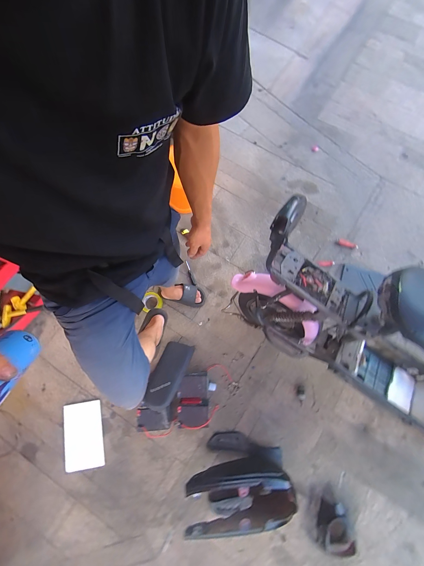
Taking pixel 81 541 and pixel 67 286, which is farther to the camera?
pixel 81 541

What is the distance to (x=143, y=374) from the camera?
632 millimetres

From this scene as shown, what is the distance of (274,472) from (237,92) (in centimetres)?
127.6

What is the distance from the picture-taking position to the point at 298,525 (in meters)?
1.021

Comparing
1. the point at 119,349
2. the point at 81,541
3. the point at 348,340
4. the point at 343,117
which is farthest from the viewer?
the point at 343,117

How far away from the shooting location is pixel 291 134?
1433mm

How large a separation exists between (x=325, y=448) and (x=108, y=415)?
107.7 cm

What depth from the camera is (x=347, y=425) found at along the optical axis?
1175mm

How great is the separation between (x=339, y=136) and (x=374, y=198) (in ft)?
1.439

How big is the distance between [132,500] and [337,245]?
167.6 cm

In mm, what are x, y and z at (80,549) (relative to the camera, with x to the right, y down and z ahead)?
(-562, 1143, 983)

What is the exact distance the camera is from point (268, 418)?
115.2 centimetres

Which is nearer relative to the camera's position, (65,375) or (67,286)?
(67,286)

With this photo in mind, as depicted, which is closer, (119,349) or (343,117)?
(119,349)

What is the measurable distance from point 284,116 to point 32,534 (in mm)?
2498

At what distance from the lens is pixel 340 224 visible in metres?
1.356

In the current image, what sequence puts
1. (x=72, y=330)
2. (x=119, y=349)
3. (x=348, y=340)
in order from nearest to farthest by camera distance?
(x=72, y=330) → (x=119, y=349) → (x=348, y=340)

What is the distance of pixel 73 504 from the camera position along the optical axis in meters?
1.033

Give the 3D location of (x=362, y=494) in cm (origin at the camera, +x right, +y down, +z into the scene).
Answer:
(68.5, 96.1, 104.3)

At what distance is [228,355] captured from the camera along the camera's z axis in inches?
47.79

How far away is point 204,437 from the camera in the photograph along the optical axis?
1.116m

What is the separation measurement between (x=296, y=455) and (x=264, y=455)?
18.4 cm

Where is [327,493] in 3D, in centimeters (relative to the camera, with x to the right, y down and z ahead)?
(52.6, 95.8, 104.3)
